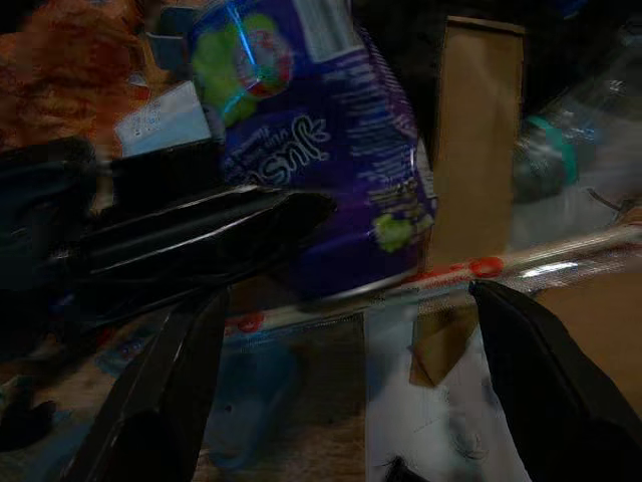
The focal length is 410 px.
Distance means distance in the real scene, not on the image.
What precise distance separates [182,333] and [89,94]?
0.848ft

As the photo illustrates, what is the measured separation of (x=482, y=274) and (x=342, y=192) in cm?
5.0

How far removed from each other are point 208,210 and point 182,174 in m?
0.033

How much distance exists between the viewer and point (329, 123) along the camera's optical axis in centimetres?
10.2

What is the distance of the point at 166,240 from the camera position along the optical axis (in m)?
0.091

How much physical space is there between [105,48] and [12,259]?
0.792ft

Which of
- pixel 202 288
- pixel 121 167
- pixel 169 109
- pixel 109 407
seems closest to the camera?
pixel 109 407

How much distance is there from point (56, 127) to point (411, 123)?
0.817ft

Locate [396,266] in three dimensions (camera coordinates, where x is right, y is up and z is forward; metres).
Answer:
(0.020, -0.008, 0.108)

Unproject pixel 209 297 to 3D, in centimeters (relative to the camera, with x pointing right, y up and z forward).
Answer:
(-2.7, -1.5, 9.5)

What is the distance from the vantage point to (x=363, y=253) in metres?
0.105

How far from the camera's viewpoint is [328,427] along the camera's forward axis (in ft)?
0.432

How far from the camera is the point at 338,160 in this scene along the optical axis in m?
0.105

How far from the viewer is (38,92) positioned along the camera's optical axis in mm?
254

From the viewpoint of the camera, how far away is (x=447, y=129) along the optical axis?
0.473 feet

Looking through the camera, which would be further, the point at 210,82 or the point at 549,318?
the point at 210,82

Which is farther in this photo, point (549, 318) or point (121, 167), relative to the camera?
point (121, 167)

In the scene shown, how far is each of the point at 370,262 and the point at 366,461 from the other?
0.065m

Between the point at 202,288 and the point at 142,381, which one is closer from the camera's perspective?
the point at 142,381

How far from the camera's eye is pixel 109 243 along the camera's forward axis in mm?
90

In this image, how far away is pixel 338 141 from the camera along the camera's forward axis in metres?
0.103

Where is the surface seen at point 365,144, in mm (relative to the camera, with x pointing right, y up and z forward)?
(11, 23, 103)

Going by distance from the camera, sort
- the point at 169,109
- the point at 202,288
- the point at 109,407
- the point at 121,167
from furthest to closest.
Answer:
1. the point at 169,109
2. the point at 121,167
3. the point at 202,288
4. the point at 109,407
